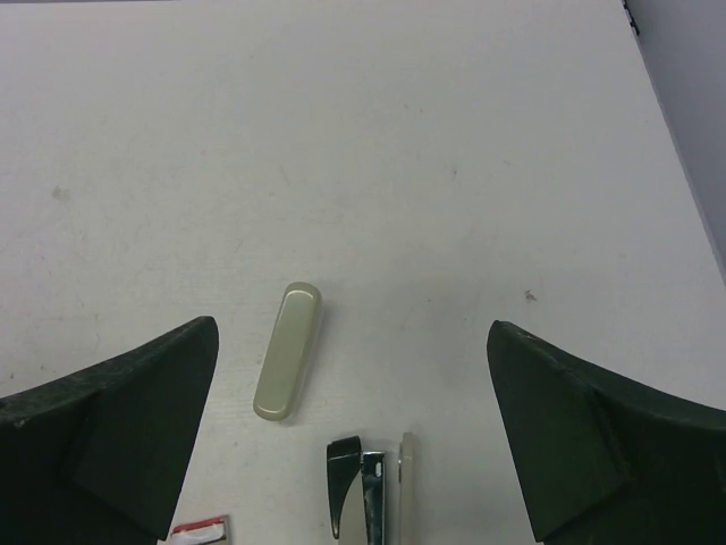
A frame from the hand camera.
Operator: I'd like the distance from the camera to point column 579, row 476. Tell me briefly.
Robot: Maybe 8.8 centimeters.
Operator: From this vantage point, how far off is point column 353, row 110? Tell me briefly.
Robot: I'd say 46.5 centimeters.
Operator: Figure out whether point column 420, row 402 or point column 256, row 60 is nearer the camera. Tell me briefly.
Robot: Point column 420, row 402, it seems.
